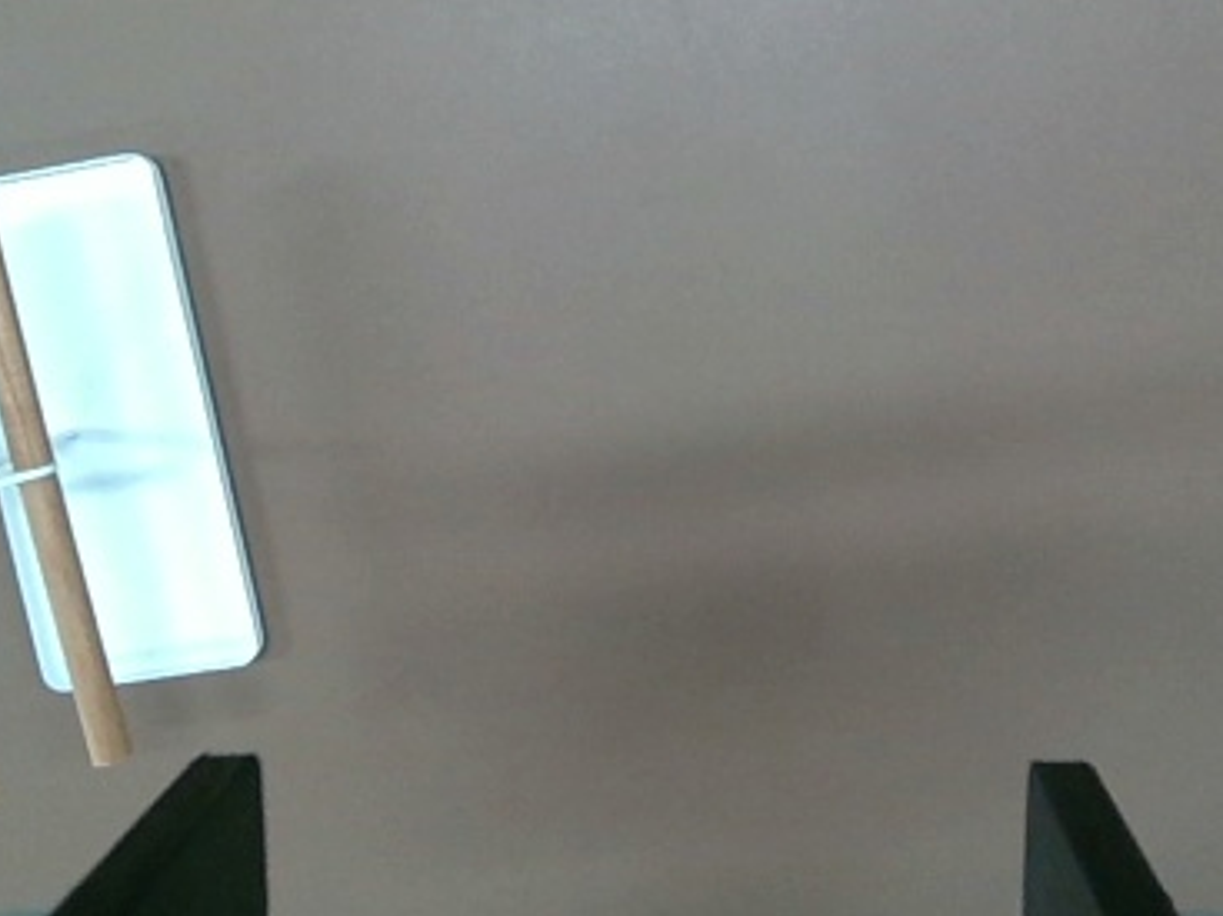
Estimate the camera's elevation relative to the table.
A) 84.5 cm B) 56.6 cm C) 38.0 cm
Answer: B) 56.6 cm
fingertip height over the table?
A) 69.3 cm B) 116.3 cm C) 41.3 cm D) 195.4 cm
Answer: C) 41.3 cm
